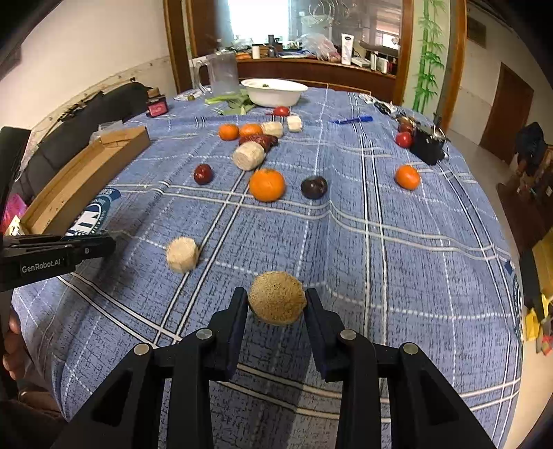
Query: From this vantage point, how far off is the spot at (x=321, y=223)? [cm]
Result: Roughly 19.0 centimeters.
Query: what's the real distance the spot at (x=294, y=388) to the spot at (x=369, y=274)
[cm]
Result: Roughly 10.6 centimeters.
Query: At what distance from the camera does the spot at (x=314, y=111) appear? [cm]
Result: Roughly 39.6 centimeters.
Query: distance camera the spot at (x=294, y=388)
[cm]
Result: Roughly 10.6 centimeters.
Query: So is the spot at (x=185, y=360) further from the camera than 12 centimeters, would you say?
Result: No.
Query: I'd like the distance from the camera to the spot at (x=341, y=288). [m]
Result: Roughly 0.152 meters.
